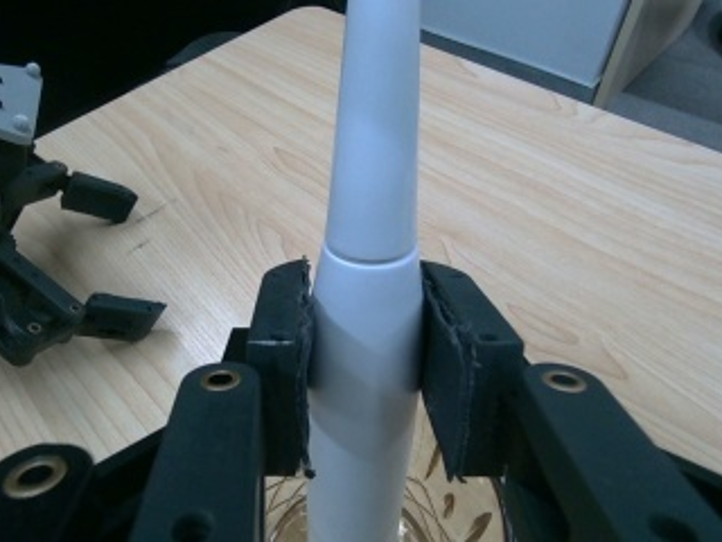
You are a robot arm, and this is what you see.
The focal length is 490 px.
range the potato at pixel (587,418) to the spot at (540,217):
Not in view
